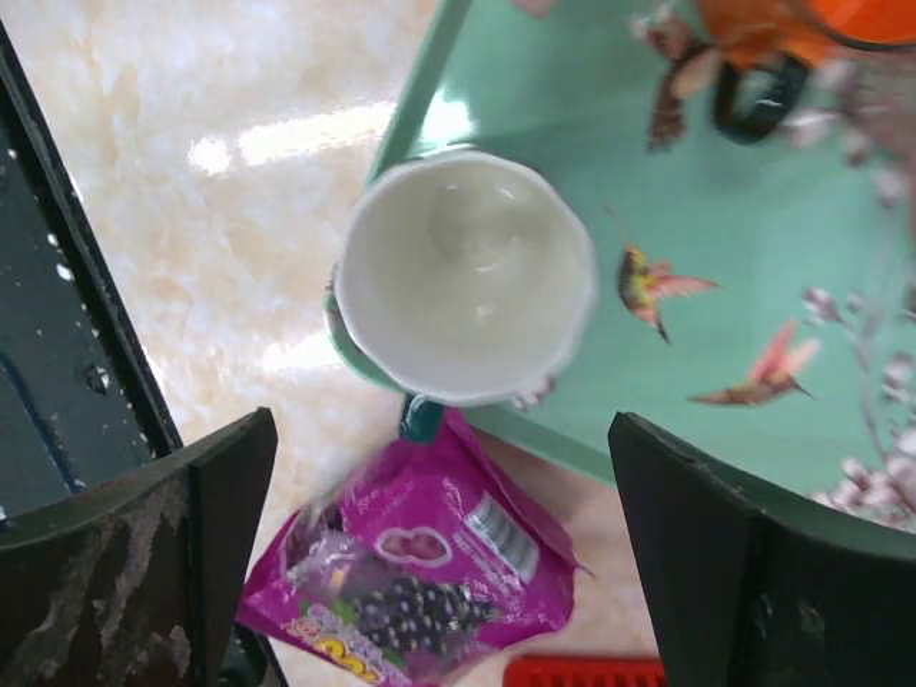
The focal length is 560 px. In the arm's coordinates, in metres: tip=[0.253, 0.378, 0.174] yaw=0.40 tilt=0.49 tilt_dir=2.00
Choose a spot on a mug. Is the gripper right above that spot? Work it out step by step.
Mug: pixel (440, 315)
Spot straight below the gripper: (448, 331)
Gap right in the image ≈ -0.004 m
Gap up in the image ≈ 0.003 m
Image right, in the arm's axes = (cos(yaw), sin(yaw)) = (cos(0.40), sin(0.40)) = (0.921, 0.389)
Image up, in the arm's axes = (-sin(yaw), cos(yaw)) = (-0.389, 0.921)
Move = gap right · image right + gap up · image up = -0.004 · (0.921, 0.389) + 0.003 · (-0.389, 0.921) = (-0.005, 0.001) m
New position = tip + move = (0.253, 0.378) + (-0.005, 0.001) = (0.248, 0.379) m
Length of the move = √((-0.005)² + 0.001²) = 0.005 m
Lined up (within 0.02 m)? 0.005 < 0.02, so yes
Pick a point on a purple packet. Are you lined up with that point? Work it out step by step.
Purple packet: pixel (434, 566)
Spot straight below the gripper: (448, 331)
Gap right in the image ≈ -0.008 m
Gap up in the image ≈ -0.141 m
Image right, in the arm's axes = (cos(yaw), sin(yaw)) = (cos(0.40), sin(0.40)) = (0.921, 0.389)
Image up, in the arm's axes = (-sin(yaw), cos(yaw)) = (-0.389, 0.921)
Move = gap right · image right + gap up · image up = -0.008 · (0.921, 0.389) + (-0.141) · (-0.389, 0.921) = (0.047, -0.133) m
New position = tip + move = (0.253, 0.378) + (0.047, -0.133) = (0.300, 0.245) m
Length of the move = √(0.047² + (-0.133)²) = 0.141 m
Lined up (within 0.02 m)? 0.141 ≥ 0.02, so no
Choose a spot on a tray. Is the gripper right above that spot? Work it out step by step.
Tray: pixel (770, 221)
Spot straight below the gripper: (448, 331)
Gap right in the image ≈ 0.158 m
Gap up in the image ≈ 0.032 m
Image right, in the arm's axes = (cos(yaw), sin(yaw)) = (cos(0.40), sin(0.40)) = (0.921, 0.389)
Image up, in the arm's axes = (-sin(yaw), cos(yaw)) = (-0.389, 0.921)
Move = gap right · image right + gap up · image up = 0.158 · (0.921, 0.389) + 0.032 · (-0.389, 0.921) = (0.133, 0.091) m
New position = tip + move = (0.253, 0.378) + (0.133, 0.091) = (0.386, 0.469) m
Length of the move = √(0.133² + 0.091²) = 0.161 m
Lined up (within 0.02 m)? 0.161 ≥ 0.02, so no
